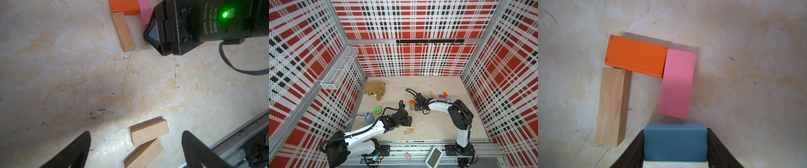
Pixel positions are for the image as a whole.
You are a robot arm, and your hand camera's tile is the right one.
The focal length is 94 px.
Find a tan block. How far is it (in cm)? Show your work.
Location: (612, 106)
Endpoints: (609, 145), (617, 68)
Span in pixels = sqrt((617 - 609)**2 + (145 - 68)**2) = 77 px
Real span ~ 7.5 cm
Distance = focal length * real span / span in pixels = 94 * 7.5 / 77 = 9.2 cm
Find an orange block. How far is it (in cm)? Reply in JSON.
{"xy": [635, 55], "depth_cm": 9.4}
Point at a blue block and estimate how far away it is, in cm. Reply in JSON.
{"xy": [675, 142], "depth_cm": 8.1}
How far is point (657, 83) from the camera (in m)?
0.107
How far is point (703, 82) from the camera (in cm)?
10.4
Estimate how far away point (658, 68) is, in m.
0.092
